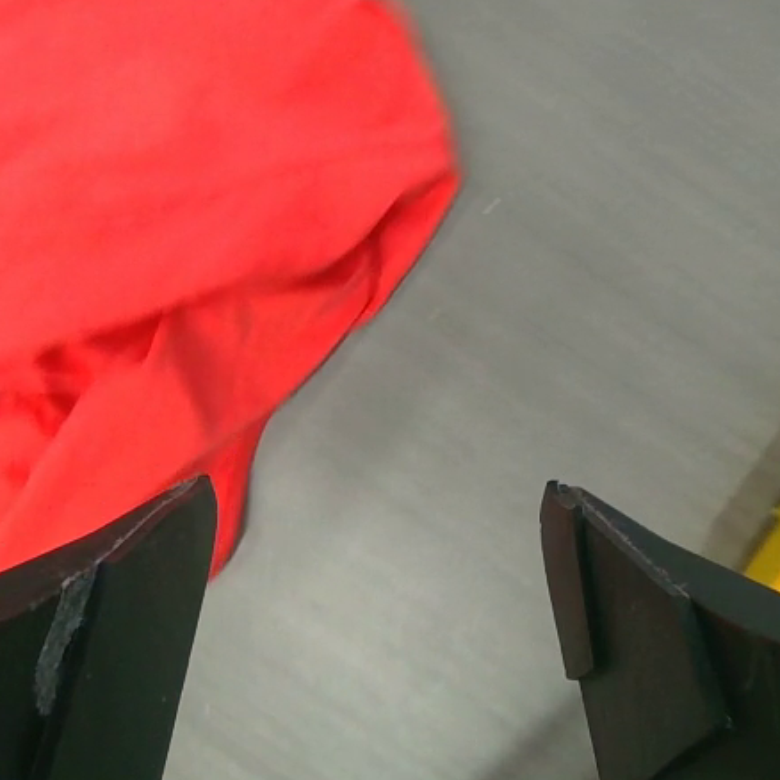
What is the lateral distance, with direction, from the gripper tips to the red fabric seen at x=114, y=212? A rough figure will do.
Compared with the fingertips, the red fabric sits off to the side by 12 cm left.
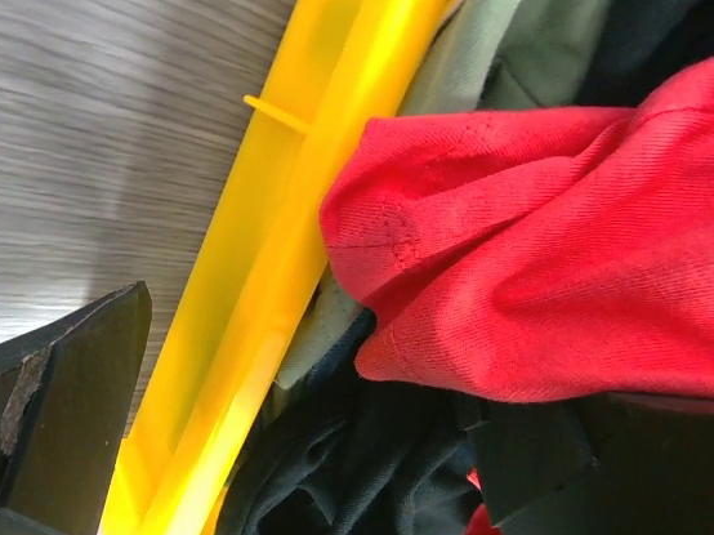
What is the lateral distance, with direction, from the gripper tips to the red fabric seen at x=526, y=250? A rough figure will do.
Compared with the fingertips, the red fabric seen at x=526, y=250 sits off to the side by 4 cm right.
